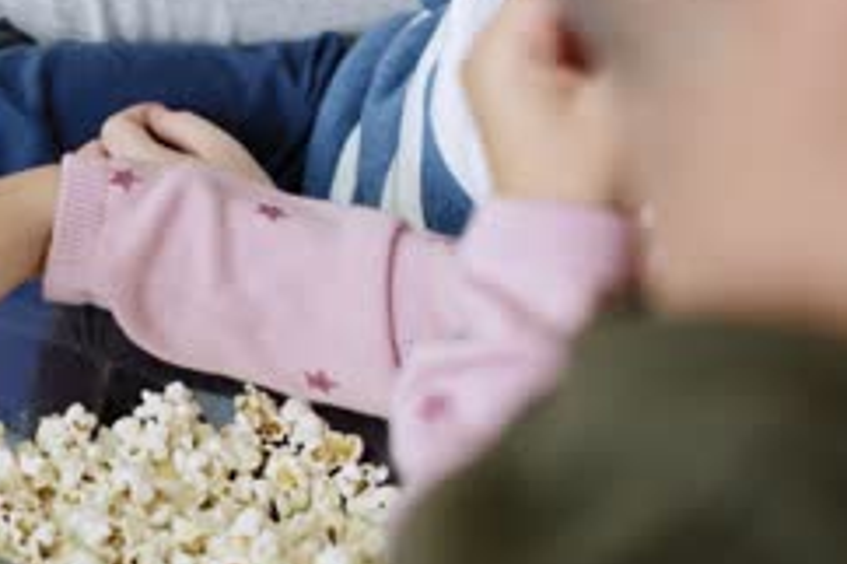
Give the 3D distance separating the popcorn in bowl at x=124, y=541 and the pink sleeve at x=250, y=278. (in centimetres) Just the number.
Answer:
14.5
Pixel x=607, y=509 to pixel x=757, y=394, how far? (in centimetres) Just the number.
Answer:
4.2
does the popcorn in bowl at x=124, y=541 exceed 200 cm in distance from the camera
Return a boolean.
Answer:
False
